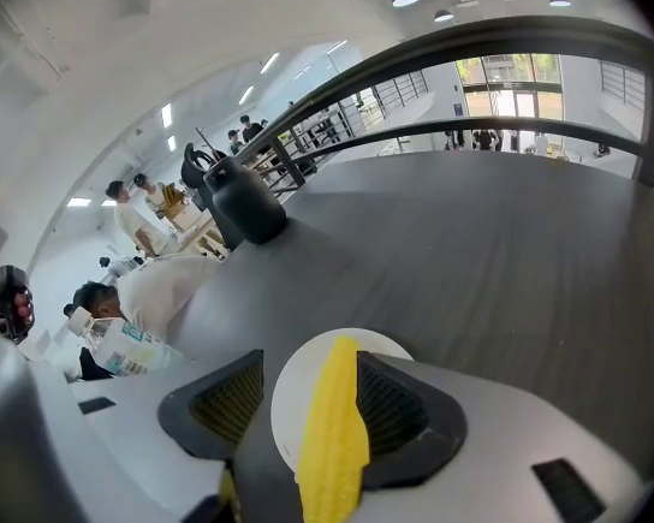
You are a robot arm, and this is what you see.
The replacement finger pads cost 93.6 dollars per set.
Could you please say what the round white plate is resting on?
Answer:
The white plate is on the dark table.
I need to know which is nearer the camera, the point at (266, 134) or the dark bottle at (237, 198). Answer in JSON.
Answer:
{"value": "dark bottle at (237, 198)"}
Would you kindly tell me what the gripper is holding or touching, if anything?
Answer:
The gripper's right finger appears to be touching a yellow corn cob.
From the camera, how far is the point at (437, 364)? Use centimeters. Answer in JSON.
Answer:
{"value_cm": 12.1}
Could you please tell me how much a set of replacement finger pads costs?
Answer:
A set of replacement finger pads costs 93.6 dollars.
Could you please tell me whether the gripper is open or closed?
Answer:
It is open.
How much further from the lens than the plate at (289, 408) is the point at (319, 107)? Use centimeters. Answer in JSON.
Answer:
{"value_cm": 39.2}
